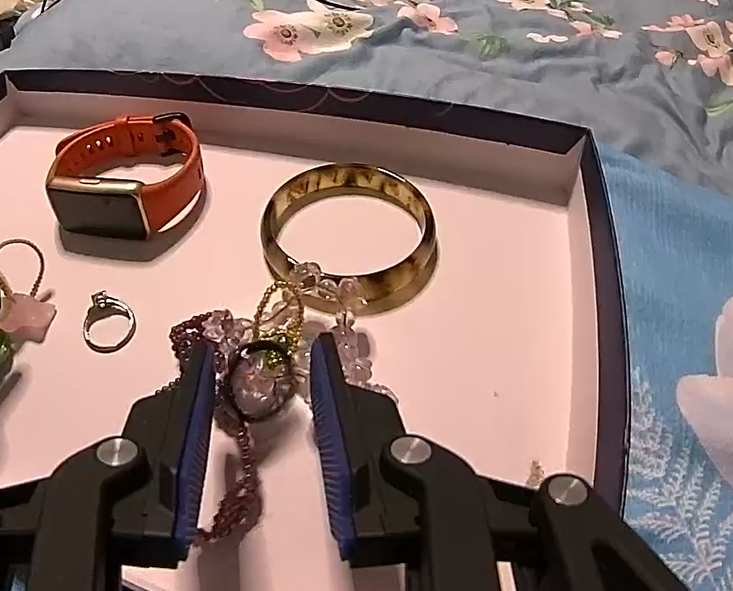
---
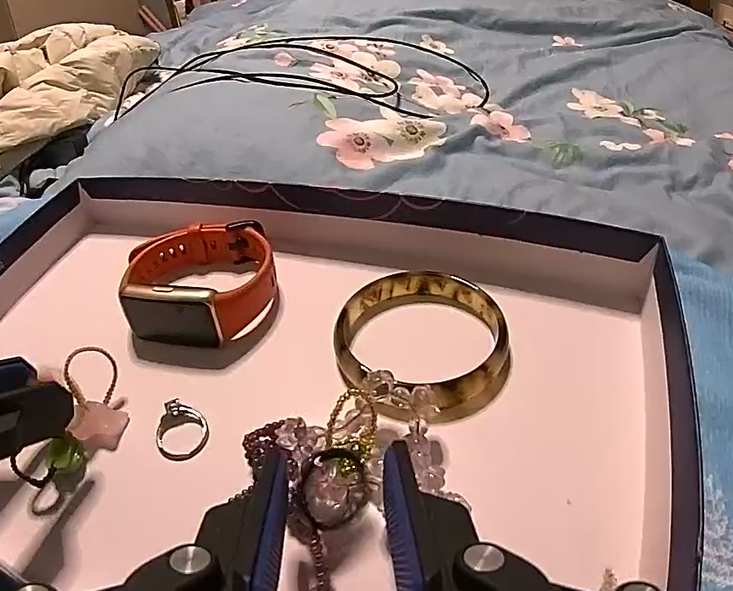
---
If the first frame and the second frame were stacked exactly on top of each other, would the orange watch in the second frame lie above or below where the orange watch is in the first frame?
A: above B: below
B
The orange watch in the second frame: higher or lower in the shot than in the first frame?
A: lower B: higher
A
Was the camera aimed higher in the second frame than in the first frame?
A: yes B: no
A
